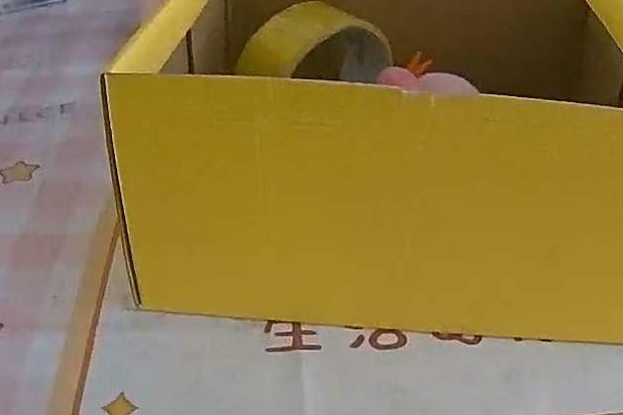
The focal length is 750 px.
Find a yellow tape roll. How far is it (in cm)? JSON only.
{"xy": [310, 41], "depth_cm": 38.4}
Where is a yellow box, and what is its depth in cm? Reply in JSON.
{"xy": [537, 207], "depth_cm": 28.1}
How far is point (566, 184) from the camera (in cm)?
27.2
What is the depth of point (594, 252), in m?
0.293
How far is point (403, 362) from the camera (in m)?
0.317
